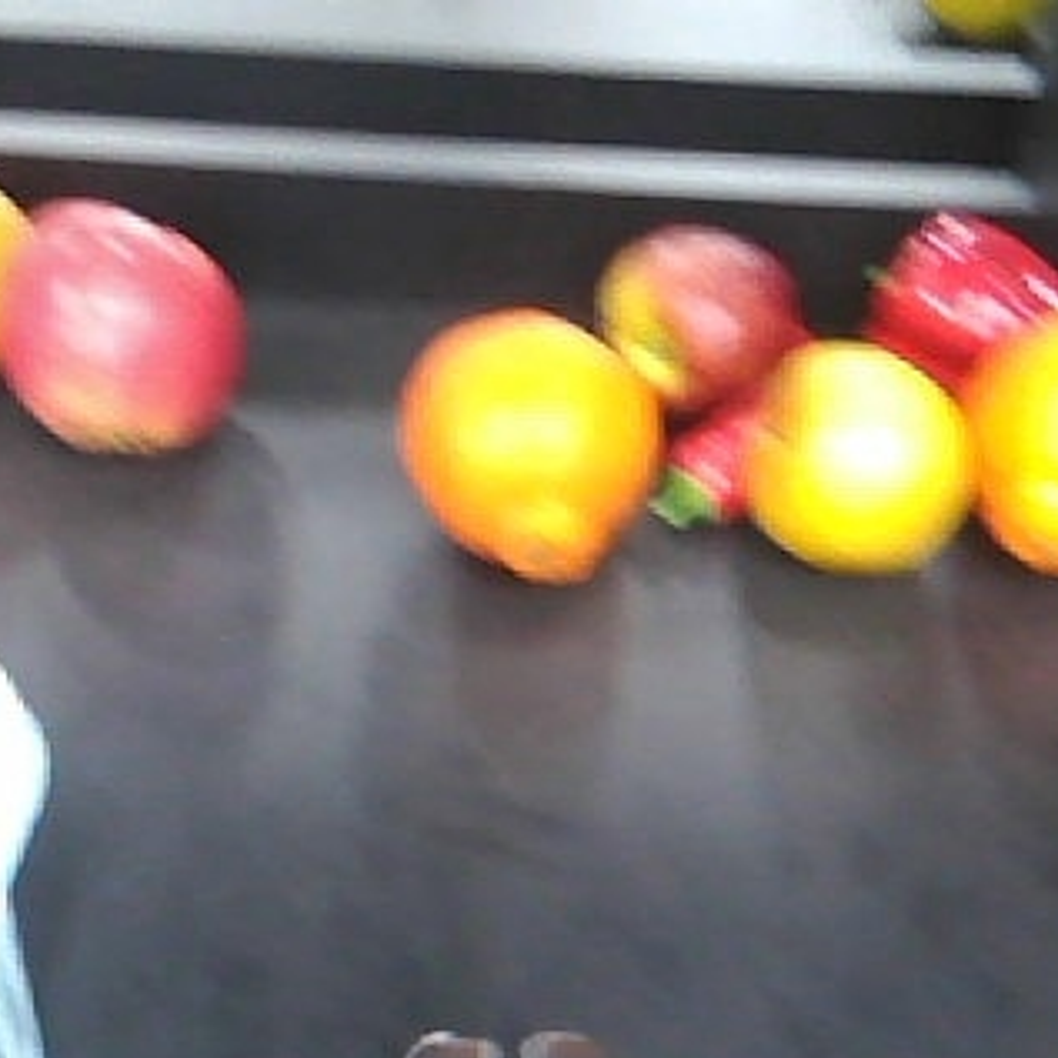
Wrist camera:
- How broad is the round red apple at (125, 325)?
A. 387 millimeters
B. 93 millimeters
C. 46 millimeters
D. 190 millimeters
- B
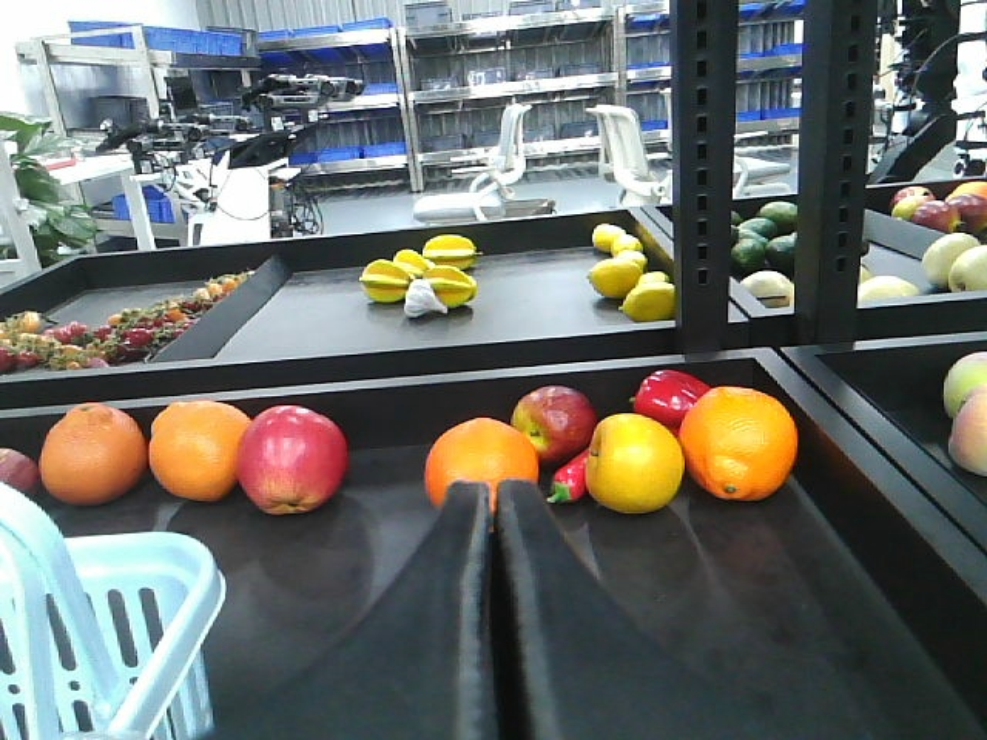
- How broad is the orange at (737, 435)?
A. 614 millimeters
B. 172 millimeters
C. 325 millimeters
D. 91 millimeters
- D
